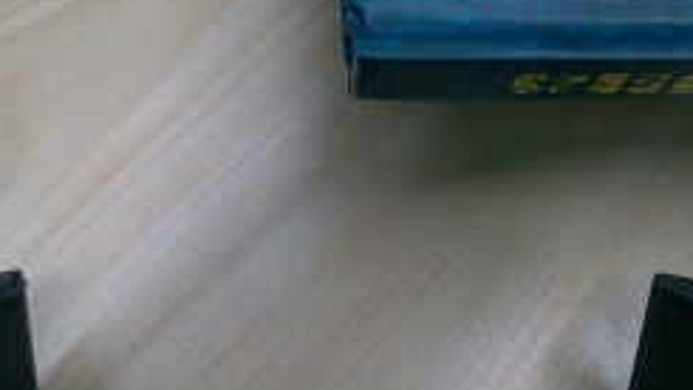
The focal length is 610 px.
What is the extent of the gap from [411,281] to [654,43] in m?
0.05

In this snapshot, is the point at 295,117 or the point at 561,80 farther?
the point at 295,117

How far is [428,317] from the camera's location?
0.10m

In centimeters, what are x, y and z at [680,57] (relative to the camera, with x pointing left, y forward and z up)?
(-4.6, 9.4, 1.9)

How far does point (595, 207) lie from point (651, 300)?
0.121 ft

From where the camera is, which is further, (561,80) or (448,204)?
(448,204)

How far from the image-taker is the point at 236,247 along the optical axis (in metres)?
0.11

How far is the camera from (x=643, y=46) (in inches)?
3.68

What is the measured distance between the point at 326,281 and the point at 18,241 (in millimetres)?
55

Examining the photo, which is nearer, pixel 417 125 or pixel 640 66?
pixel 640 66

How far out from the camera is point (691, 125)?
0.433 ft

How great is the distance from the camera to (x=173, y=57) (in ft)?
0.42

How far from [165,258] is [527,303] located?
0.06m

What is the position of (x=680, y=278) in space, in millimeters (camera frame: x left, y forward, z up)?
(-43, 84, -11)

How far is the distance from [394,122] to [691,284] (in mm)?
60

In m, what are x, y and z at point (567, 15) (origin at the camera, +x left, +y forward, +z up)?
(-0.031, 0.094, 0.025)

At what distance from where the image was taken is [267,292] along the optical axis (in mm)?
102

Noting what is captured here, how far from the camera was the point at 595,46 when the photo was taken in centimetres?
9.2

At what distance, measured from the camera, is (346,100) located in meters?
0.13

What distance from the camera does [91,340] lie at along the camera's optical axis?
0.09 metres
